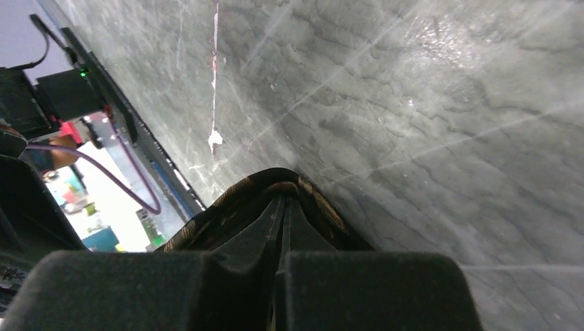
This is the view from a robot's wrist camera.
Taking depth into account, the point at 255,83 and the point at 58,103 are 375 mm apart.
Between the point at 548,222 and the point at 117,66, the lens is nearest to the point at 548,222.
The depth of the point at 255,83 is 137 mm.
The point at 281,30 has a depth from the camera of 109 mm.
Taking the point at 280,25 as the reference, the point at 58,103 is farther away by 268 mm.
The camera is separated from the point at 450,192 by 87 mm.
